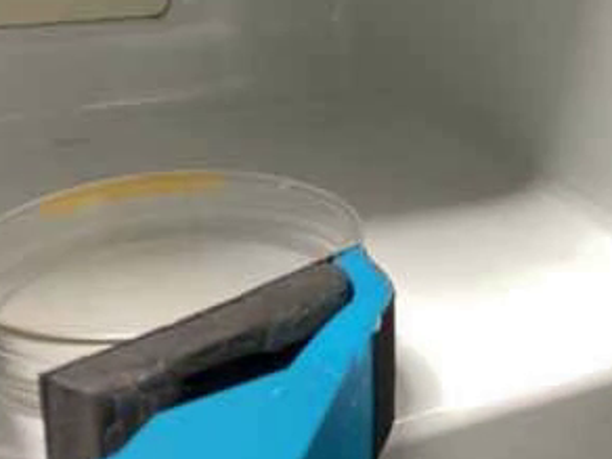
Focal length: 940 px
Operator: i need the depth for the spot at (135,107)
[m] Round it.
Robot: about 0.45 m
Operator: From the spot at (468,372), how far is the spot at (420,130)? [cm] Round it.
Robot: about 19 cm
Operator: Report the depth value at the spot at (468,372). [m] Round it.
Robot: about 0.21 m
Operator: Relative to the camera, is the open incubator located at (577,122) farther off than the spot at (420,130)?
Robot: no
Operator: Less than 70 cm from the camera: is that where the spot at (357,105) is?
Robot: yes
